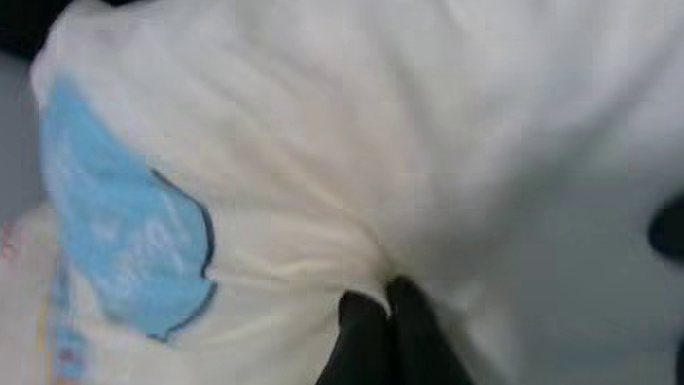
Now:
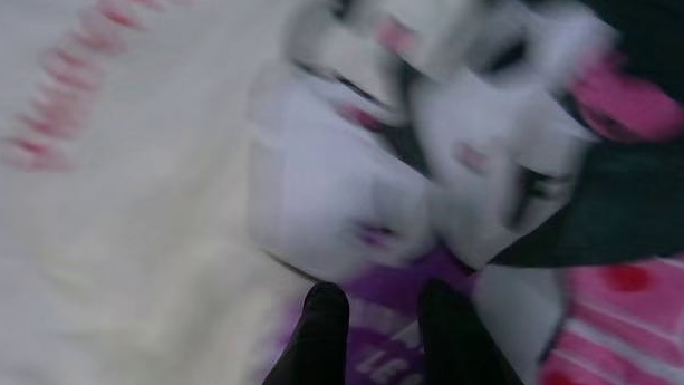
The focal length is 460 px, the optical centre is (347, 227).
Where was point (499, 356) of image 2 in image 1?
on the gripper
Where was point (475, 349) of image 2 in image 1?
on the gripper
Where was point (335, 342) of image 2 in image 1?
on the gripper
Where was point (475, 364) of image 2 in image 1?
on the gripper
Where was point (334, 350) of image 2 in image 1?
on the gripper
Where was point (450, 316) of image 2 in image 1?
on the gripper
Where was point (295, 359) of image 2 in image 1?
on the gripper
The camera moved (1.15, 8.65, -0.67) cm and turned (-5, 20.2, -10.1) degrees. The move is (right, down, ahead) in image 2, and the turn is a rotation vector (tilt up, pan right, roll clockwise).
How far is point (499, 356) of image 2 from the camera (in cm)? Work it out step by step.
Match in image 1: it moves with the camera, so can't triangulate
Depth by eye ≈ 7.6 cm
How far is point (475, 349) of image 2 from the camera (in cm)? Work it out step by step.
Match in image 1: it moves with the camera, so can't triangulate
Depth by eye ≈ 7.5 cm
